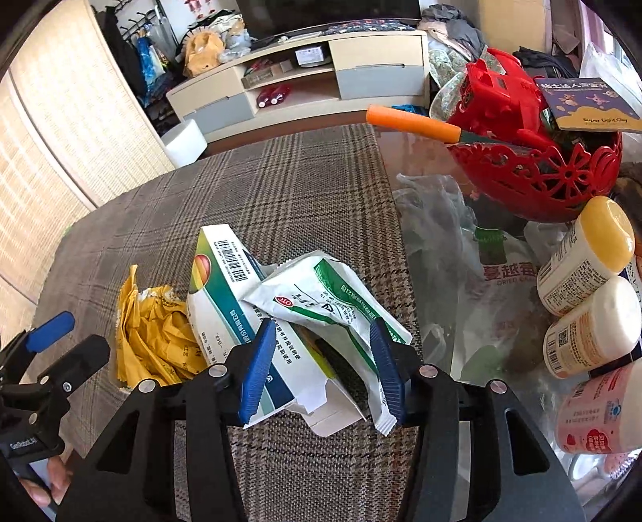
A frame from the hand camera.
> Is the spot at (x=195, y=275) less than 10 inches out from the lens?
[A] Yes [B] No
[A]
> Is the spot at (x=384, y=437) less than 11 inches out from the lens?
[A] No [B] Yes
[B]
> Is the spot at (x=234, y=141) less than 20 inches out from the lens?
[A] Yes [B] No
[B]
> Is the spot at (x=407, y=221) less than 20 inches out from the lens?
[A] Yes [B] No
[A]
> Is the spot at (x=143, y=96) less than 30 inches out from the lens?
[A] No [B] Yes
[A]
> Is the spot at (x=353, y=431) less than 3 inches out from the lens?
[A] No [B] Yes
[A]
